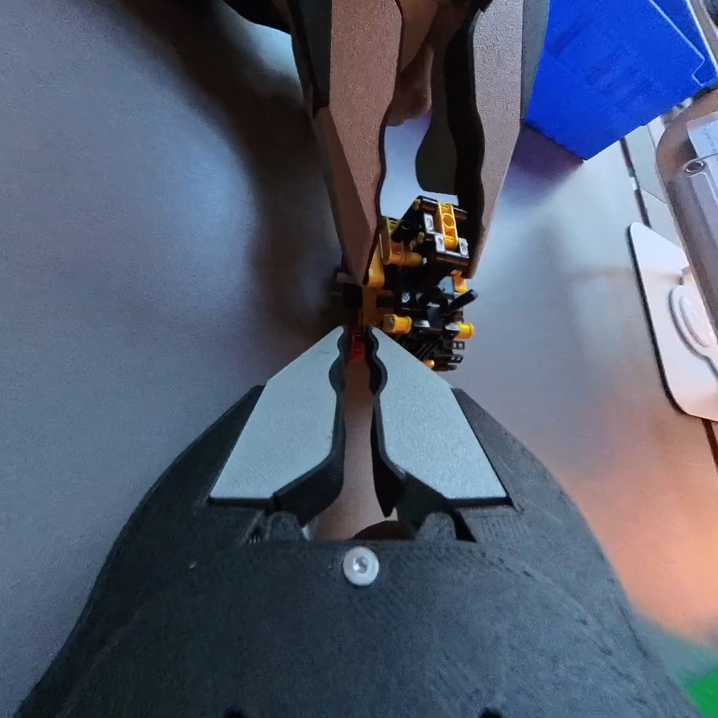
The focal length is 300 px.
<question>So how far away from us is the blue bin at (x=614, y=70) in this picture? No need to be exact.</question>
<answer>Approx. 26 centimeters</answer>
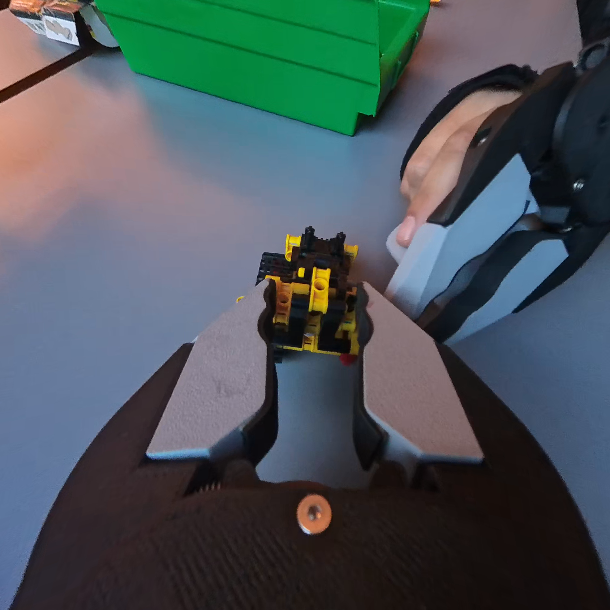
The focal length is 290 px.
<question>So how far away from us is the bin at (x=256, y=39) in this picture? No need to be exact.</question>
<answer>Approx. 26 centimeters</answer>
